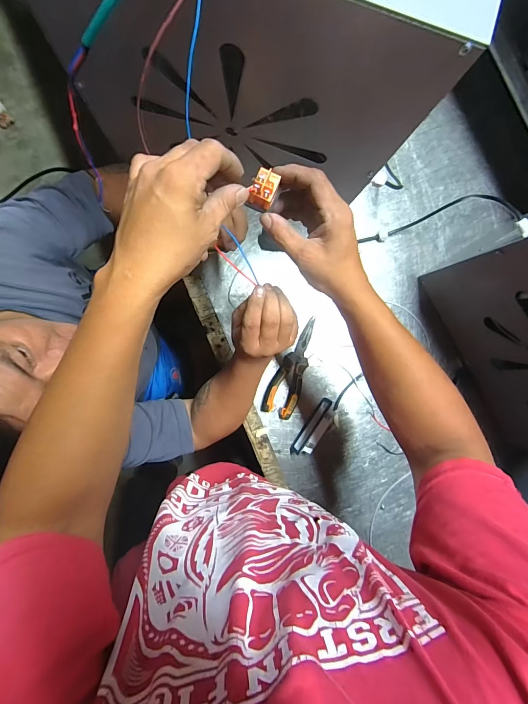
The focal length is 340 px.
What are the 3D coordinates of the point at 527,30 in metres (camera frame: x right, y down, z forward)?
(0.462, -0.565, 0.590)

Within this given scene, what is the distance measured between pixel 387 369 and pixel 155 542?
0.319 m

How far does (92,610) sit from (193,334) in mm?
794

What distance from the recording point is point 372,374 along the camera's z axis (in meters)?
0.404

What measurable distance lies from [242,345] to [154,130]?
0.315 metres

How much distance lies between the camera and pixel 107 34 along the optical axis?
0.388 m

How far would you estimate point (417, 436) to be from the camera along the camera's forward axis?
0.388 meters

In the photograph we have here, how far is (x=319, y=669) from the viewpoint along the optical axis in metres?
0.214

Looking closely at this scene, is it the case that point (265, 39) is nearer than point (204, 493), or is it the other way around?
point (265, 39)

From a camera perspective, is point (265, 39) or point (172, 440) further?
point (172, 440)

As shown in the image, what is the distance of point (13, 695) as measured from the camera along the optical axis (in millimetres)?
182

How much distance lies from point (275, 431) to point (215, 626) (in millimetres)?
409

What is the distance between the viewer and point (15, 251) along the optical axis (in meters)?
0.531

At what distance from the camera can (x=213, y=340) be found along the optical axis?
2.146 ft

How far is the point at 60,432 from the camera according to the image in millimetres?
254

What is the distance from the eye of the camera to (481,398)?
73.4 cm

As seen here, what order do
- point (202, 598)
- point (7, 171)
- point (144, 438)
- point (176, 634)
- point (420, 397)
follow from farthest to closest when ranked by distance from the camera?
point (7, 171)
point (144, 438)
point (420, 397)
point (202, 598)
point (176, 634)

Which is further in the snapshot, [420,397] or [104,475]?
[420,397]

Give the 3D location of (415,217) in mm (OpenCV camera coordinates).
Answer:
(309, -275, 686)

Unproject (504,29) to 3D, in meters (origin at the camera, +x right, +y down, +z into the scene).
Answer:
(0.439, -0.590, 0.614)

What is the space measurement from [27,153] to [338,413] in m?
1.633

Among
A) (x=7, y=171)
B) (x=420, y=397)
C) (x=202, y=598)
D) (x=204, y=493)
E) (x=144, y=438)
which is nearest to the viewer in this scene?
(x=202, y=598)
